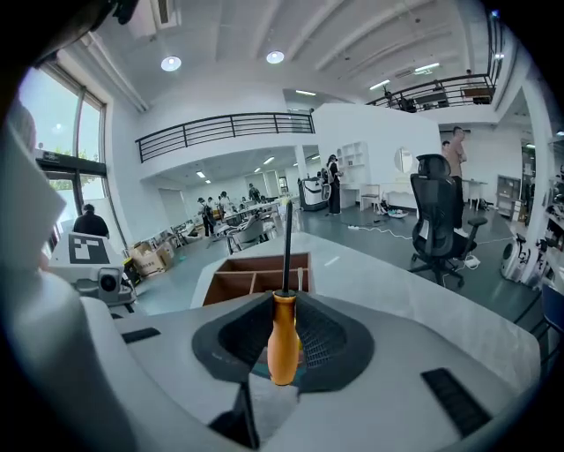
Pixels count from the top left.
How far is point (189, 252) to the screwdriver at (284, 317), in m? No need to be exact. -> 3.92 meters
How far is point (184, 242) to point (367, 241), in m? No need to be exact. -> 5.02 meters
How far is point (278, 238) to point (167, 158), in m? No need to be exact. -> 4.21 meters
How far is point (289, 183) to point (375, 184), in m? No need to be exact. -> 3.09 meters
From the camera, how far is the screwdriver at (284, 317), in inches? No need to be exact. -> 4 inches
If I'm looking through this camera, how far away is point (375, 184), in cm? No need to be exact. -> 310 centimeters
